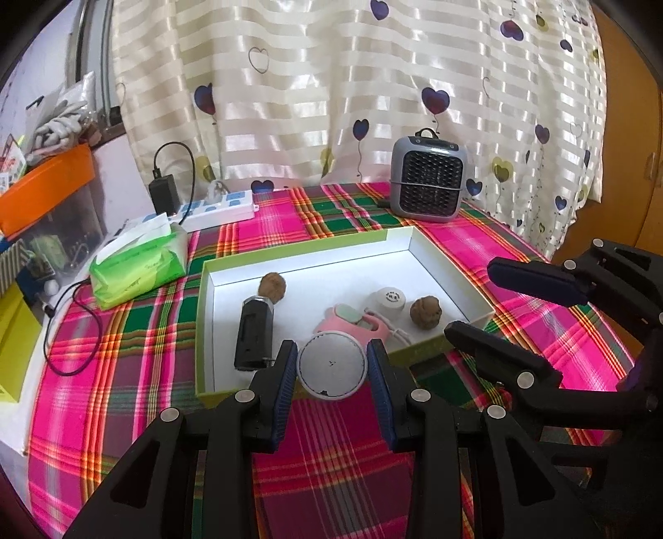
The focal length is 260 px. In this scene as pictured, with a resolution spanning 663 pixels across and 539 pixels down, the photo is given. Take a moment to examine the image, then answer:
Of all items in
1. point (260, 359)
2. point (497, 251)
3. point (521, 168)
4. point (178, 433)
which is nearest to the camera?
point (178, 433)

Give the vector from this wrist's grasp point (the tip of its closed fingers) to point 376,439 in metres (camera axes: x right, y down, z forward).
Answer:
(0.031, 0.072, 0.017)

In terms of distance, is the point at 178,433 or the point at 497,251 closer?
the point at 178,433

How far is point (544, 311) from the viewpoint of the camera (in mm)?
230

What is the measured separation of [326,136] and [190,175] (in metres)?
0.27

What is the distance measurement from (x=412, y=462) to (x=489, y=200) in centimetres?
69.2

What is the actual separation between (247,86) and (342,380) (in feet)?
1.46

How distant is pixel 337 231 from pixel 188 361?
0.840 ft

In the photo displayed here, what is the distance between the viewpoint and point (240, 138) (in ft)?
1.25

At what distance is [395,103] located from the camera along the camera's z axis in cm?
41.2

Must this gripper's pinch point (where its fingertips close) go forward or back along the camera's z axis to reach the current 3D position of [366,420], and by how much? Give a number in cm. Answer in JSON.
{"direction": "forward", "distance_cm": 2.9}

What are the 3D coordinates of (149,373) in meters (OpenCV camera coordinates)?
(-0.164, 0.083, 0.176)

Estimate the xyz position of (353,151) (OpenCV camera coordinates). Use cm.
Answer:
(4.3, -25.8, 46.0)

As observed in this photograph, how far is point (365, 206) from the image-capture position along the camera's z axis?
42.9 cm

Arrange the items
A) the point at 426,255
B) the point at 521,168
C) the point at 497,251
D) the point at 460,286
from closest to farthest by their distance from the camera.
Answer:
the point at 460,286 < the point at 426,255 < the point at 497,251 < the point at 521,168

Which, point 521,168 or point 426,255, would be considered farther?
point 521,168

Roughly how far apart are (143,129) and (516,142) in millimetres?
870

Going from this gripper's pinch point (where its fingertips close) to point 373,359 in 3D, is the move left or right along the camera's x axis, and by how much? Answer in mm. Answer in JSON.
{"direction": "right", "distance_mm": 18}

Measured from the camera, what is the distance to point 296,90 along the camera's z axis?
1.194ft

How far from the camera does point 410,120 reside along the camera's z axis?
45.0cm

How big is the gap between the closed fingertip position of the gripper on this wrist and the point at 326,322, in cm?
6.9

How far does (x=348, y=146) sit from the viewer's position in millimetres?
447

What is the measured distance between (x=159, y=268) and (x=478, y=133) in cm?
65.5

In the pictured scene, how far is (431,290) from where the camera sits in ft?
0.85

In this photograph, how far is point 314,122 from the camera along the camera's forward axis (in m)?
0.41

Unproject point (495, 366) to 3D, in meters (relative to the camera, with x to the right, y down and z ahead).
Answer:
(0.067, 0.035, 0.085)

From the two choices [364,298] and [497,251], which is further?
[497,251]
